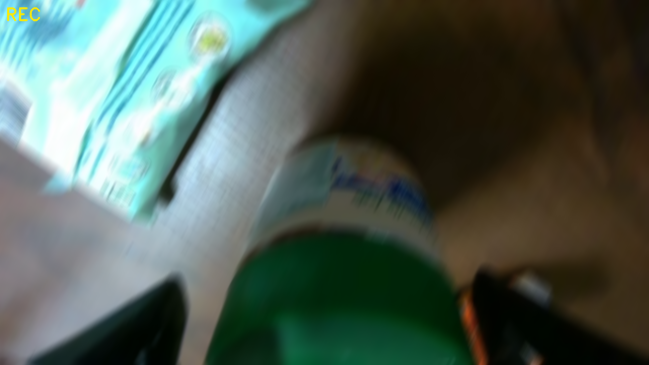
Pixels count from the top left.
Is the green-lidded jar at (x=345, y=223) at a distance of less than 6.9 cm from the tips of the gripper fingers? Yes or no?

Yes

